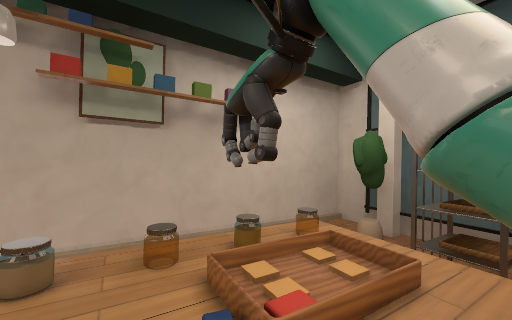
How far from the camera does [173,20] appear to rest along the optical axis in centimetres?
255.5

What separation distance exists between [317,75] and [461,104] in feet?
14.20

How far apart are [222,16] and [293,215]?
127.94 inches

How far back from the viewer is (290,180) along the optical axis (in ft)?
13.48

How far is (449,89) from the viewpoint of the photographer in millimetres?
123

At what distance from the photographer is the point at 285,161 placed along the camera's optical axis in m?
4.05

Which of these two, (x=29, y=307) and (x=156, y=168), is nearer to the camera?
(x=29, y=307)

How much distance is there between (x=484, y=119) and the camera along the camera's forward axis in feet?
0.35

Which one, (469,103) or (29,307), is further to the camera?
(29,307)

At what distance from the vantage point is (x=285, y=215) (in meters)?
4.06

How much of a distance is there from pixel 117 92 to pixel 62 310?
2.63m

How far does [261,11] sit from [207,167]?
3.15 meters

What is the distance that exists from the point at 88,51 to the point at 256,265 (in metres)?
2.95

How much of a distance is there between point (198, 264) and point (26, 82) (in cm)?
284.0

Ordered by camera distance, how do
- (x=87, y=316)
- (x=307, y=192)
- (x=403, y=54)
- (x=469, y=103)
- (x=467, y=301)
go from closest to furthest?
(x=469, y=103), (x=403, y=54), (x=87, y=316), (x=467, y=301), (x=307, y=192)

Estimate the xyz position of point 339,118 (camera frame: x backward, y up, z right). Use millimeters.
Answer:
(-4761, 858, 1726)

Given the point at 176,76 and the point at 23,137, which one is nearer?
the point at 23,137

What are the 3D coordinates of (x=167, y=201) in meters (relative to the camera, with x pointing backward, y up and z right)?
(-3.032, -0.546, -1.165)

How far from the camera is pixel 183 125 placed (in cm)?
313.2

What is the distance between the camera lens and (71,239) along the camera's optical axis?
251.8 cm

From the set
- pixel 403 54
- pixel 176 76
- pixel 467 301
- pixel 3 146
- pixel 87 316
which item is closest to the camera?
pixel 403 54

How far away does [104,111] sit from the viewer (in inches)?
101.67

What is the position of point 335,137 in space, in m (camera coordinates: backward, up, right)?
(-4.718, 0.461, 1.628)
